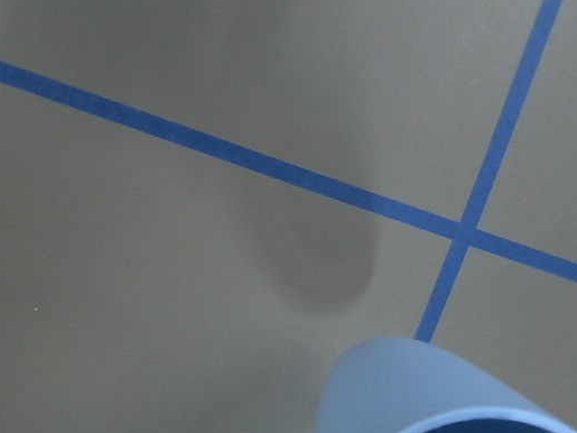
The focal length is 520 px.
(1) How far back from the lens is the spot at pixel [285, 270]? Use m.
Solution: Around 0.283 m.
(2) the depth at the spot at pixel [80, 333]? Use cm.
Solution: It's about 28.1 cm away.
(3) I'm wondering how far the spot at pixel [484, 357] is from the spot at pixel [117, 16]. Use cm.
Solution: 26.9 cm
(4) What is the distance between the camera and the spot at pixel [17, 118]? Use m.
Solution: That's 0.263 m.
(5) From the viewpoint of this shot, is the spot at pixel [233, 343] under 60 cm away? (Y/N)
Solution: Y
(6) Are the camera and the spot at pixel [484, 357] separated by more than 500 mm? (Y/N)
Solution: N
